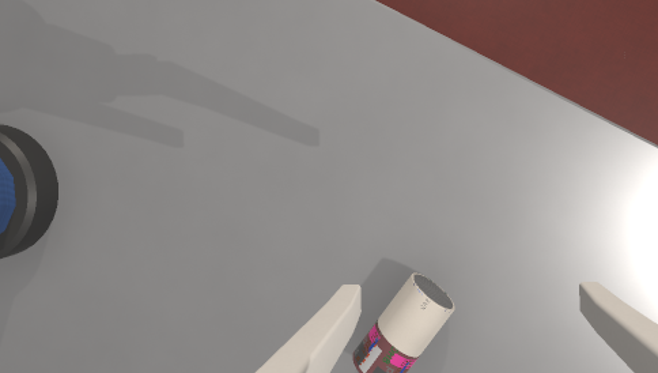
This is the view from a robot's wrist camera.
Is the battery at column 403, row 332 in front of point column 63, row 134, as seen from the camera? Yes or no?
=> yes
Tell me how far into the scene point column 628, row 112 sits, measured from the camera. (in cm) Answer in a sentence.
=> Point column 628, row 112 is at a depth of 88.1 centimetres.
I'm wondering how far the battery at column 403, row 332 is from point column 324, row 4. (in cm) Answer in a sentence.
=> Measured in 3D, the distance from point column 324, row 4 to the battery at column 403, row 332 is 20.7 centimetres.
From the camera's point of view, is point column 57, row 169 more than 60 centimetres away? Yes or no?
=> no
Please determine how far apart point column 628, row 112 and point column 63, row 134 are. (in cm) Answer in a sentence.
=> The Euclidean distance from point column 628, row 112 to point column 63, row 134 measures 96.0 centimetres.
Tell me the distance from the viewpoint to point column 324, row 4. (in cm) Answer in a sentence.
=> From where the picture was taken, point column 324, row 4 is about 30.1 centimetres away.
